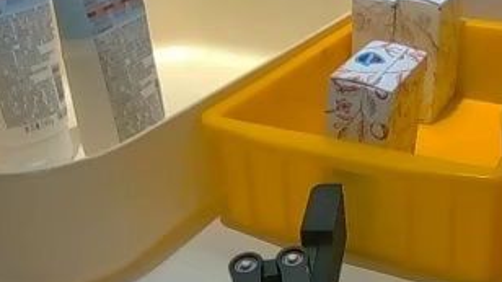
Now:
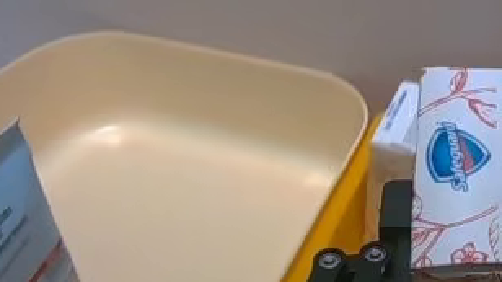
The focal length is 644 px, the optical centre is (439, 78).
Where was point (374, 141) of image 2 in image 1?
out of view
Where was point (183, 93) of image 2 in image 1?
[229, 20]
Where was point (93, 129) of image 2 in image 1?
[160, 50]
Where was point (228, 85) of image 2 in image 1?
[262, 8]
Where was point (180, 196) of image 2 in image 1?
[219, 83]
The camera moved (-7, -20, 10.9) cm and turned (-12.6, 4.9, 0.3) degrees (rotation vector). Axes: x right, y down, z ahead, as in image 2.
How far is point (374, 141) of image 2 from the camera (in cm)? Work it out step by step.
In image 1: out of view, so can't triangulate
Depth: about 34.3 cm
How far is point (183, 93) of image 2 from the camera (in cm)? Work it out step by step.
In image 1: (229, 20)
Lens distortion: small
Without the rotation = (229, 20) rotated by (12.6, -4.9, -0.3) degrees = (154, -131)
Shift in y = -131 - 93 = -224 px
Pixels from centre = -131 - 78 = -209 px
Depth = (focal length * move down - pixels from centre * move ahead) / shift = (644 * (-20) - (-209) * 10.9) / (-224) = (-12880 - (-2278.1)) / (-224) = -10601.9 / (-224) = 47.3 cm
